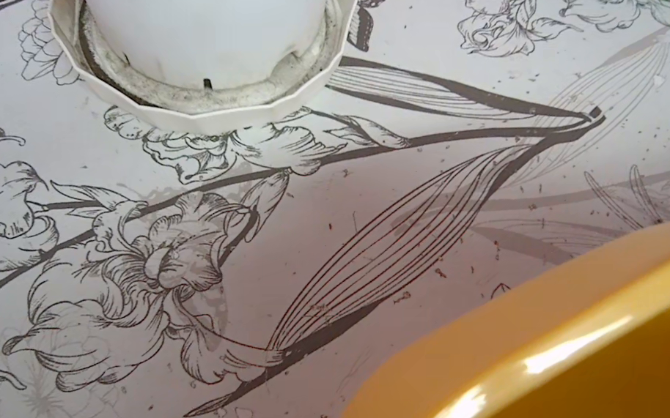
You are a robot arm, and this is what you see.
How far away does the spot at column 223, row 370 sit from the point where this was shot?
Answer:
21.0 cm
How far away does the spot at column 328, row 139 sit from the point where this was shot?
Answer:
27.1 cm
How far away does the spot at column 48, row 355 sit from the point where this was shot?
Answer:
20.7 cm
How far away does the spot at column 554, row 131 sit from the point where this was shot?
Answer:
28.8 cm
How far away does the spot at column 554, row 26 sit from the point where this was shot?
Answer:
32.8 cm
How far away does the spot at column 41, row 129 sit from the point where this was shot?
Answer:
25.8 cm
